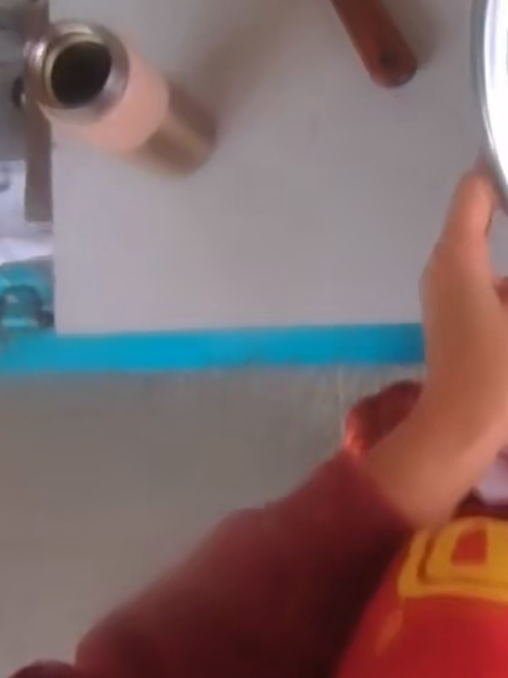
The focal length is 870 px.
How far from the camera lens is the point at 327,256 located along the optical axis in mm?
567

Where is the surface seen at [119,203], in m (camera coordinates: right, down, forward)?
(-0.084, -0.087, 0.557)

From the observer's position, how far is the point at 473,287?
357mm

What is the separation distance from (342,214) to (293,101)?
0.079 m

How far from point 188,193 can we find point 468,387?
10.75 inches

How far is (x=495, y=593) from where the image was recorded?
26.1 cm

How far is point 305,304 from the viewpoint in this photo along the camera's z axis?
1.886 ft

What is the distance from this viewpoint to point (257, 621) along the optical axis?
1.114ft

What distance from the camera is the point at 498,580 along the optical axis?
0.882 ft

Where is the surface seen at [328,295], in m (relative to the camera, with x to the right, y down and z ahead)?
(0.050, -0.029, 0.572)

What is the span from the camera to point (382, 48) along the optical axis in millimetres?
519

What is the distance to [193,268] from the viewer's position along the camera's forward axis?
1.870 ft

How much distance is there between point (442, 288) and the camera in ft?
1.191

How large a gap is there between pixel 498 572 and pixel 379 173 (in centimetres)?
32.8

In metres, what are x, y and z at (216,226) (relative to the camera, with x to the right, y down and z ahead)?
(-0.024, -0.074, 0.566)

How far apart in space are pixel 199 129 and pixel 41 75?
144mm
